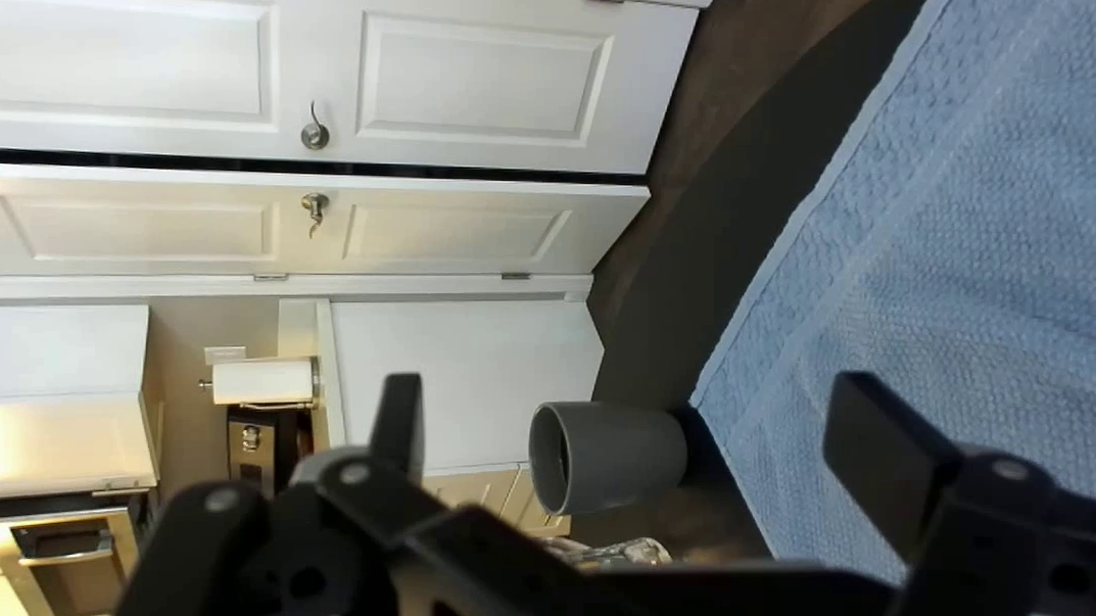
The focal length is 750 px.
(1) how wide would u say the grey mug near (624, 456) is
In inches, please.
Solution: 3.2 inches
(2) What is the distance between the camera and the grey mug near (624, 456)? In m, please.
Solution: 0.577 meters
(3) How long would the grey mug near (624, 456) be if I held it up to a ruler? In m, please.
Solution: 0.130 meters
